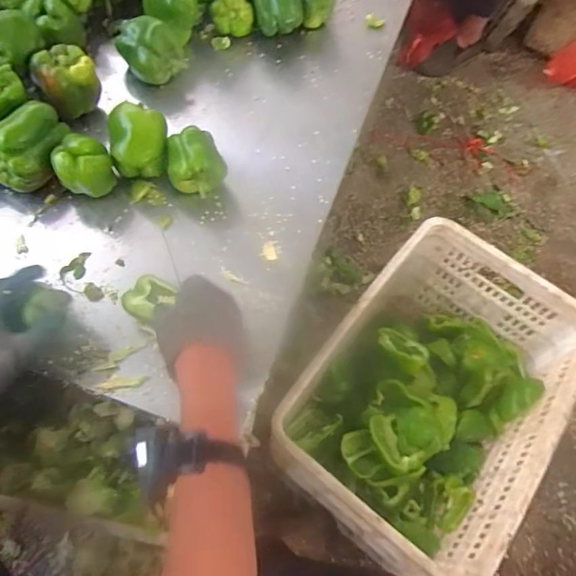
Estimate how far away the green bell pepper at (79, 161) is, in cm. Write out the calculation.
Edge pixels: (51, 165), (113, 165)
True size ≈ 9.0 cm
Size in the image = 113 - 51 = 62 px
Focal length ≈ 480 px
Distance = focal length × true size / size in the image = 480 × 9.0 / 62 = 69.7 cm
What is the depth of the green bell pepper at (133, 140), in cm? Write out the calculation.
Edge pixels: (130, 102), (130, 178)
True size ≈ 11.6 cm
Size in the image = 178 - 102 = 76 px
Distance = focal length × true size / size in the image = 480 × 11.6 / 76 = 73.3 cm
